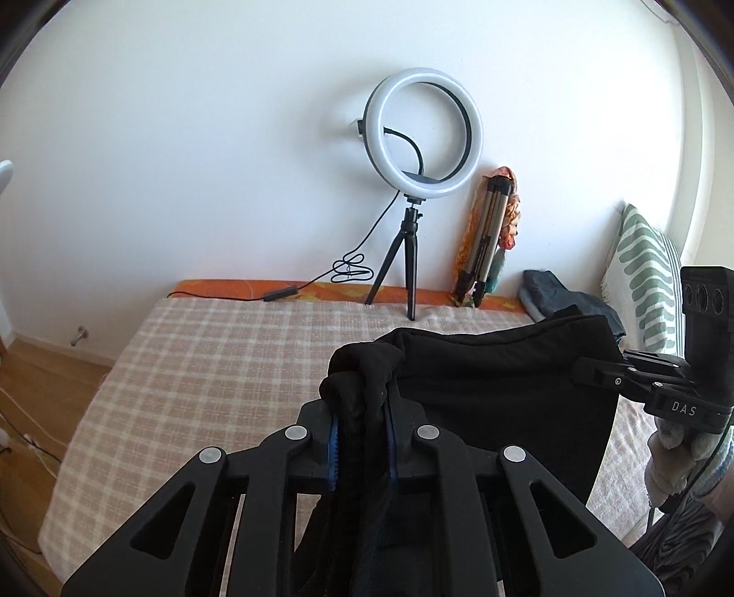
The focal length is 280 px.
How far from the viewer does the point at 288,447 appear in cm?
7.2

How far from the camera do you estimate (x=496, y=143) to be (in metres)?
0.488

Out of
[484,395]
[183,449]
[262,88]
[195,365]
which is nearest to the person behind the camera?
[484,395]

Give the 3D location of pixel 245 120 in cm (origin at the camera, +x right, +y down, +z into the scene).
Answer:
(-22.0, -34.7, 41.4)

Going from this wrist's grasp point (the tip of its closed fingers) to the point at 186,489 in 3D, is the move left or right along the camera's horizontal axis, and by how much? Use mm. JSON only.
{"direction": "left", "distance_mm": 46}

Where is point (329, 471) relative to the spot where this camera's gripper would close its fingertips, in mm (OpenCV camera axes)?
(-9, 11, -63)

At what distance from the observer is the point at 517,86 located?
41.0 centimetres

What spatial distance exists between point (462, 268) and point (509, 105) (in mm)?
405

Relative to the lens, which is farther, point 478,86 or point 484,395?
point 478,86

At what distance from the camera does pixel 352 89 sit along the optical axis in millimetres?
410

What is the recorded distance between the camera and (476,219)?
21.96 inches

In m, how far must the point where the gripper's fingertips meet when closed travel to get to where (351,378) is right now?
0.035

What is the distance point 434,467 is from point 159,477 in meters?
0.305

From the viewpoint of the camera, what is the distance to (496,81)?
0.407 m

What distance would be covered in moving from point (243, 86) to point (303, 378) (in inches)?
20.78

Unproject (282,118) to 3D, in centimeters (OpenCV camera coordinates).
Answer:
(-14.7, -34.5, 42.5)

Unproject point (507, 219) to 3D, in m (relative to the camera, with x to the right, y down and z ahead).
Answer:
(0.308, -0.180, 0.521)

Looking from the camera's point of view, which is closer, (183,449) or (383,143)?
(183,449)

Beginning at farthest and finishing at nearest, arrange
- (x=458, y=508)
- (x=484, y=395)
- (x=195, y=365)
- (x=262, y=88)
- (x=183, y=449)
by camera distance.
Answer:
(x=262, y=88), (x=195, y=365), (x=183, y=449), (x=484, y=395), (x=458, y=508)

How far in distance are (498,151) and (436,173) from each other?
165 mm

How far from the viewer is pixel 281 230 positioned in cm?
54.3

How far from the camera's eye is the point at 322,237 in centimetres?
56.3

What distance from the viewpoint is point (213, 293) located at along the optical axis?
20.64 inches

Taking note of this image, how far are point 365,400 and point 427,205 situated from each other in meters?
0.537

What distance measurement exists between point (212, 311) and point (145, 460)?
0.988 ft

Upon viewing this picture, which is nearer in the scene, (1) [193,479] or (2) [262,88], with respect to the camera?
(1) [193,479]

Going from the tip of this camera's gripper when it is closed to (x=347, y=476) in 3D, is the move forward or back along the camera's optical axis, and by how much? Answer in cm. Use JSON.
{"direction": "back", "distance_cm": 4.7}
